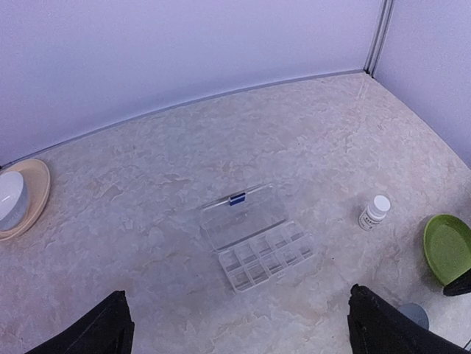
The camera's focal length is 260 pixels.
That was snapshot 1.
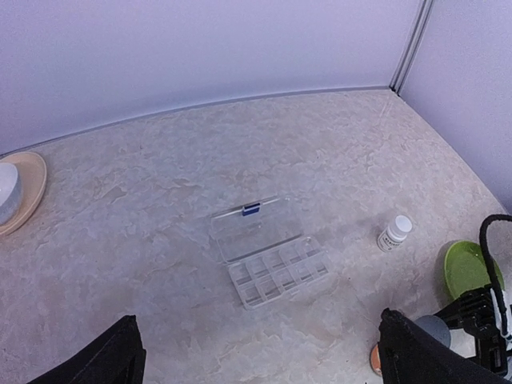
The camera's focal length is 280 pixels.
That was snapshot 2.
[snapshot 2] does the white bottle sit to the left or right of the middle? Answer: right
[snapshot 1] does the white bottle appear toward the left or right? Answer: right
